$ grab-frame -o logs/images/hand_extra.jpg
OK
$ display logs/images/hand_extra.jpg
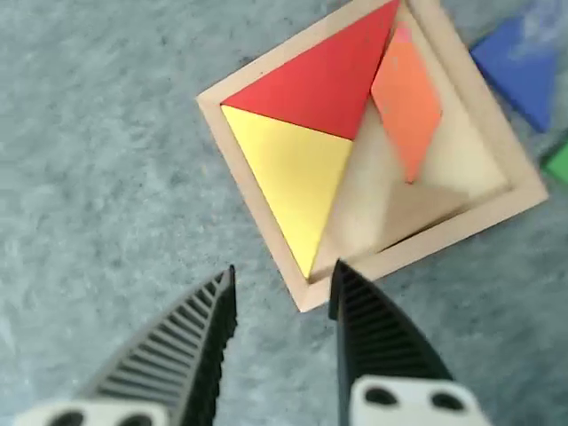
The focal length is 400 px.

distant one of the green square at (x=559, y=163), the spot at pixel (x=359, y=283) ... green square at (x=559, y=163)
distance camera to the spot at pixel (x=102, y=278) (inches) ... 8.8
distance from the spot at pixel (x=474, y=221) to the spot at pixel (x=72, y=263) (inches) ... 8.3
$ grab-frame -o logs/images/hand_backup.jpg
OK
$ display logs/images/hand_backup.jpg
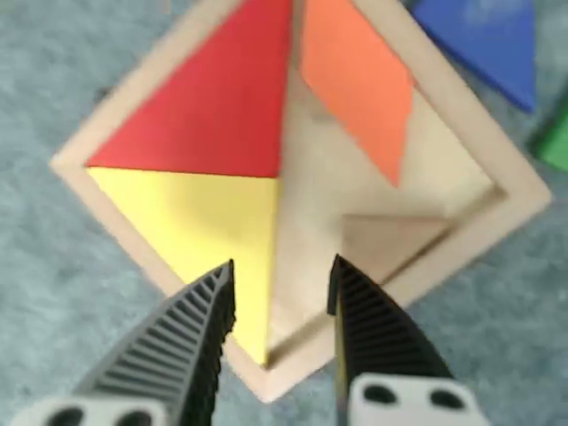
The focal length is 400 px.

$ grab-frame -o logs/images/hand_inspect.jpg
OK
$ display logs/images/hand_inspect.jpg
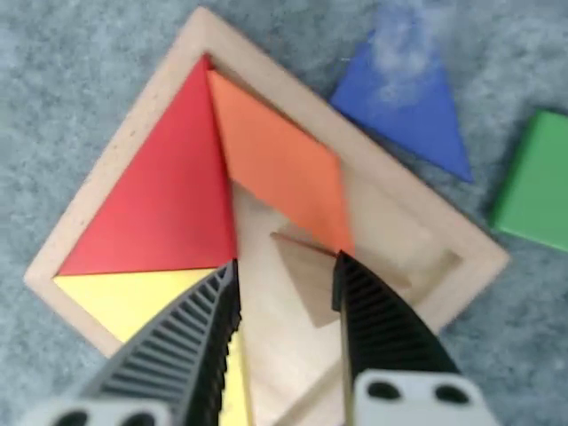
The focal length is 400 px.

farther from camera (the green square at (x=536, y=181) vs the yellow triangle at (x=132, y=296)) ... yellow triangle
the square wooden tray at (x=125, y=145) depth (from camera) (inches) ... 5.3
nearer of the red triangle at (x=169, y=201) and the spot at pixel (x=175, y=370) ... spot at pixel (x=175, y=370)
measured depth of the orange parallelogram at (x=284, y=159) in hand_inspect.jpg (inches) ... 4.9
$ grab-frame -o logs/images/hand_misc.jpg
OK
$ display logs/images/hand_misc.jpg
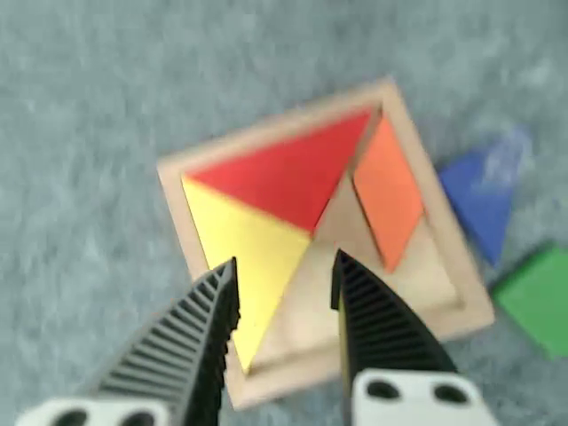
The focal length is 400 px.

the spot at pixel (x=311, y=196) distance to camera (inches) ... 7.2
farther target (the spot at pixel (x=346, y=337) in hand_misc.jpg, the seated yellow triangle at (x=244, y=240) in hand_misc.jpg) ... seated yellow triangle at (x=244, y=240) in hand_misc.jpg
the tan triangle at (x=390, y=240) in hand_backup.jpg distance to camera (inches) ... 5.4
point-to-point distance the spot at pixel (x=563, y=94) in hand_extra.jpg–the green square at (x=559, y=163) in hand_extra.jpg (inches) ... 1.2
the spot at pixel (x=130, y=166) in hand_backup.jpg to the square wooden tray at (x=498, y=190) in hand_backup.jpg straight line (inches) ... 4.8
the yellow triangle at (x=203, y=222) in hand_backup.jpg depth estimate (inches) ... 5.6
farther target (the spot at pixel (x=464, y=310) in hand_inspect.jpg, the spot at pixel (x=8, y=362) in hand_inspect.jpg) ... spot at pixel (x=8, y=362) in hand_inspect.jpg
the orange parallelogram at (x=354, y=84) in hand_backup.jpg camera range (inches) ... 4.9
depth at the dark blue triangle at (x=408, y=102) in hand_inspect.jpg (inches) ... 4.5
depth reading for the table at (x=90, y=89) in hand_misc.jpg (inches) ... 8.2
